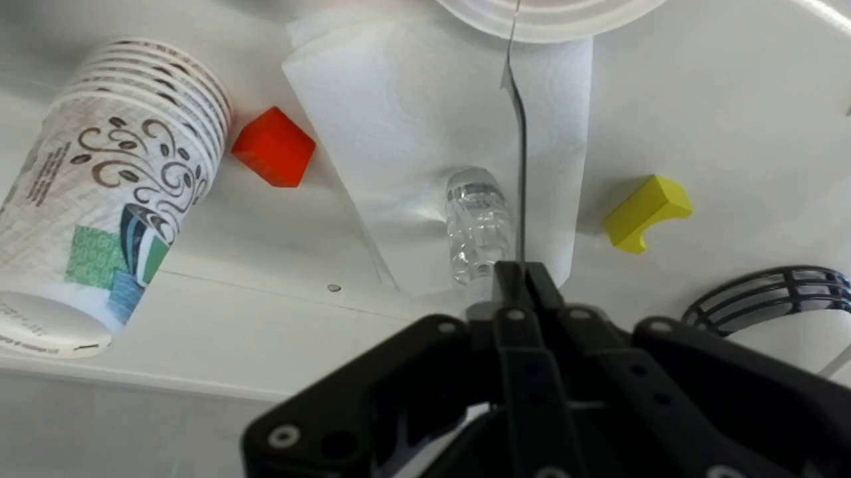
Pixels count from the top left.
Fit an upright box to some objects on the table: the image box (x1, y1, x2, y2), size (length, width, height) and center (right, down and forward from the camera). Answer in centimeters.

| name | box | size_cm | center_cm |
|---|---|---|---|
| red block | [231, 107, 316, 187] | [4.3, 3.0, 3.8] | [-10.2, -6.2, 33.3] |

